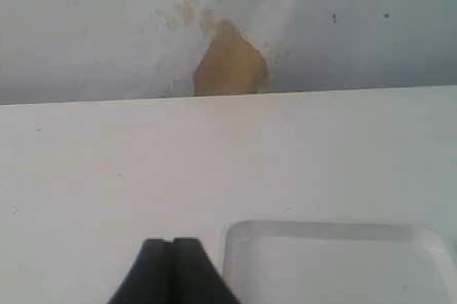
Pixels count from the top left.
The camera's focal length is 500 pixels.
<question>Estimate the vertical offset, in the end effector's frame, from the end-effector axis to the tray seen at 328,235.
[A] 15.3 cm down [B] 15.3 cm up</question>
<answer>[A] 15.3 cm down</answer>
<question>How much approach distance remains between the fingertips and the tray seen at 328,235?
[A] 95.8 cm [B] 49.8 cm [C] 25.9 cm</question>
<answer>[C] 25.9 cm</answer>
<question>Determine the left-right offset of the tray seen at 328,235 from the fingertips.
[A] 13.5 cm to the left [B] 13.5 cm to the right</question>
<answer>[B] 13.5 cm to the right</answer>
